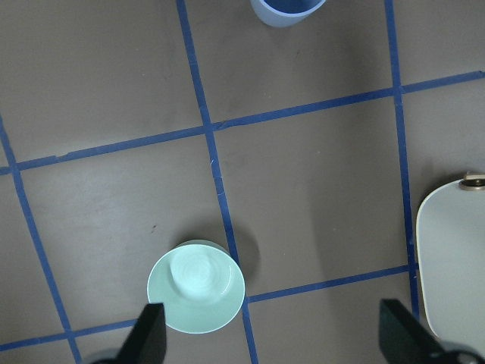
How far do the fingertips need to slide left or right to match up with the mint-green bowl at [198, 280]?
Answer: left: 7.4cm
Report the distance the mint-green bowl lies ahead of the fingertips along the gripper's heading.
Answer: 30.1cm
